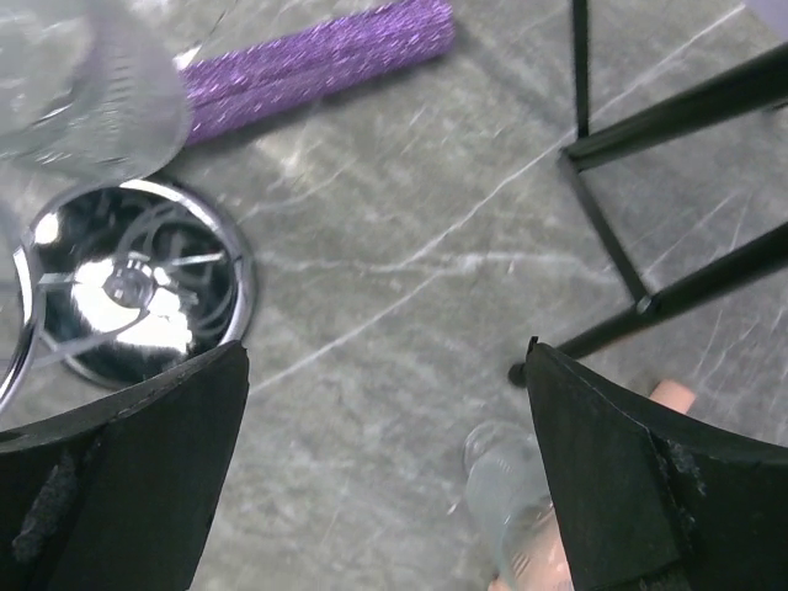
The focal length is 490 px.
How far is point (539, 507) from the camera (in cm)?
24.8
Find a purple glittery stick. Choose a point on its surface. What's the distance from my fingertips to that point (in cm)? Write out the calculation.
Where the fingertips would meet: at (385, 352), depth ≈ 14.9 cm
Purple glittery stick: at (320, 56), depth ≈ 29.8 cm
Forward = object depth - fingertip depth = 29.8 - 14.9 = 14.9 cm
Right of the fingertips ≈ -4.6 cm
Down from the fingertips ≈ -16.5 cm
Straight-line distance = √(forward² + right² + down²) = √(14.9² + (-4.6)² + (-16.5)²) = 22.7 cm
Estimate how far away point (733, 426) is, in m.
0.382
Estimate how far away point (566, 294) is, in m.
0.357
